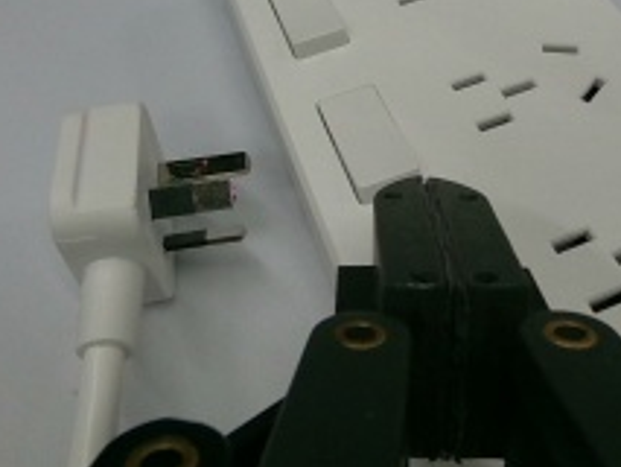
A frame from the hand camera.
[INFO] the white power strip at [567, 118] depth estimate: 12.7cm
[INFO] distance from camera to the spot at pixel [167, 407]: 13.8cm
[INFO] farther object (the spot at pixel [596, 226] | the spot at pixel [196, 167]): The spot at pixel [196, 167]
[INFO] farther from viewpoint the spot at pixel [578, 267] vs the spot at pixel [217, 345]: The spot at pixel [217, 345]
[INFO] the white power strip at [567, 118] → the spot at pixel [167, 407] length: 10.3cm
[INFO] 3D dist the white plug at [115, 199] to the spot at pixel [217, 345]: 4.0cm
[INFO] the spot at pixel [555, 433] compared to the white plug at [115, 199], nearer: The spot at pixel [555, 433]
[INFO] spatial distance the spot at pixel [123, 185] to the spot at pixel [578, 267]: 8.6cm
